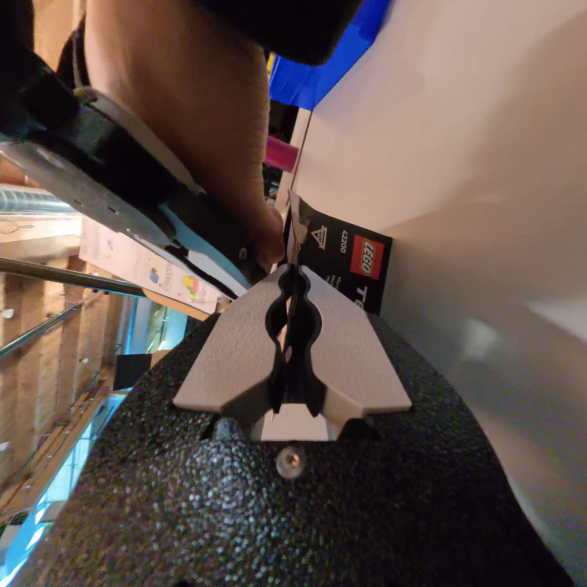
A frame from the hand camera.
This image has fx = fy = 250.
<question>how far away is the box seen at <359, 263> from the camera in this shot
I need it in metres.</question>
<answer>0.185m.</answer>
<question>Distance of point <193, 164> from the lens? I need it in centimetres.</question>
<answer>8.7cm.</answer>
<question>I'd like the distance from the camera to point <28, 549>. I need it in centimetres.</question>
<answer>376.5cm.</answer>
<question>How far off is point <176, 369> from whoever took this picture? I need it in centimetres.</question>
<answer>7.4cm.</answer>
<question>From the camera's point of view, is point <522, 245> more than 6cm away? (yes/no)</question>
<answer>Yes.</answer>
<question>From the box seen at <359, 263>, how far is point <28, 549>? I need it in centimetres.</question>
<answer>672.0cm.</answer>
